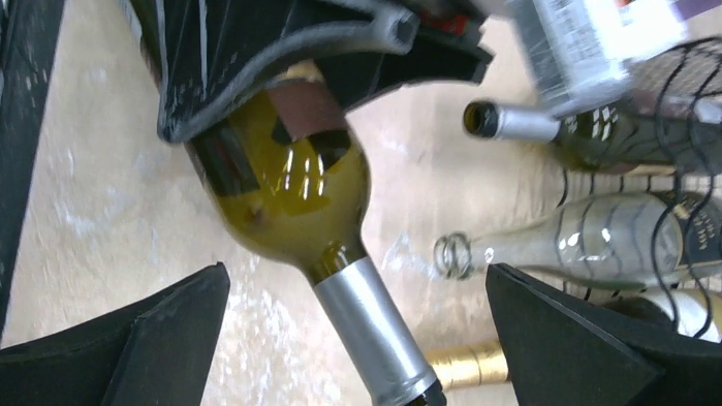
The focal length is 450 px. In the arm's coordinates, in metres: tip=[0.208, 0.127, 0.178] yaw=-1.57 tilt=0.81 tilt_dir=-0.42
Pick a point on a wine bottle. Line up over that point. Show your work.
Wine bottle: at (592, 245)
Spot straight below the gripper: (316, 249)
Offset right in the image: about 0.240 m
Offset up in the image: about -0.030 m
Image right, in the arm's axes = (cos(yaw), sin(yaw)) = (cos(-1.57), sin(-1.57)) = (0.001, -1.000)
Image up, in the arm's axes = (-sin(yaw), cos(yaw)) = (1.000, 0.001)
Move = offset right * image right + offset up * image up = 0.240 * (0.001, -1.000) + (-0.030) * (1.000, 0.001) = (-0.030, -0.240) m
Goal = tip + move = (0.208, 0.127) + (-0.030, -0.240) = (0.178, -0.113) m
Length of the move = sqrt((-0.030)^2 + (-0.240)^2) = 0.242 m
Lined up already (within 0.02 m)? 0.242 >= 0.02, so no
